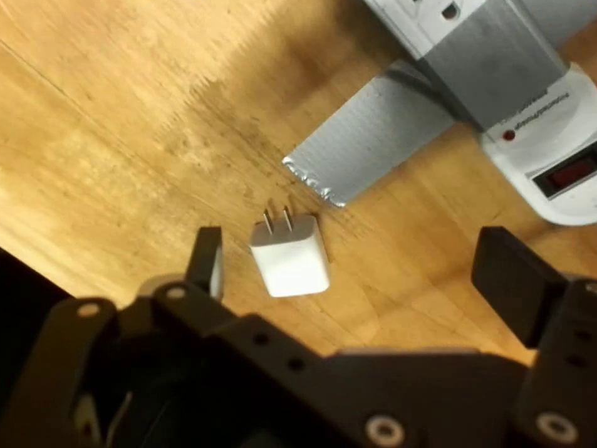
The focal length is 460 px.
<question>Can the hand, opened 3.8 inches, get around the charging block at (292, 265)? Return a boolean.</question>
<answer>True</answer>
